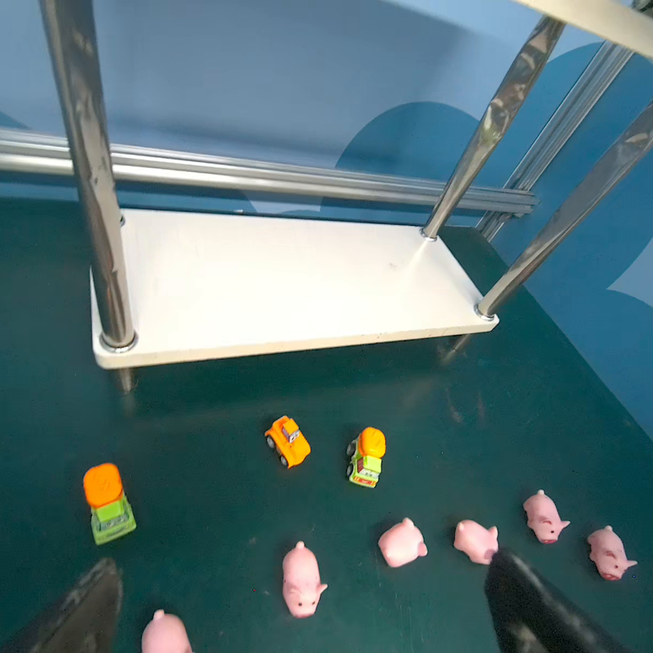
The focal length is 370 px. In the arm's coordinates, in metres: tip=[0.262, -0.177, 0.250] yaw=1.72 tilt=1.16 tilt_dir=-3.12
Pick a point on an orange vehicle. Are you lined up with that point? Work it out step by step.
Orange vehicle: pixel (284, 436)
Where the gripper would land if it went straight down: (201, 641)
Gap right in the picture ≈ 0.052 m
Gap up in the picture ≈ 0.150 m
Picture right, in the arm's axes = (cos(yaw), sin(yaw)) = (cos(1.72), sin(1.72)) = (-0.149, 0.989)
Picture up, in the arm's axes = (-sin(yaw), cos(yaw)) = (-0.989, -0.149)
Move = gap right × picture right + gap up × picture up = 0.052 × (-0.149, 0.989) + 0.150 × (-0.989, -0.149) = (-0.156, 0.029) m
Goal = tip + move = (0.262, -0.177) + (-0.156, 0.029) = (0.106, -0.148) m
Length of the move = √((-0.156)² + 0.029²) = 0.159 m
Lined up (within 0.02 m)? 0.159 ≥ 0.02, so no
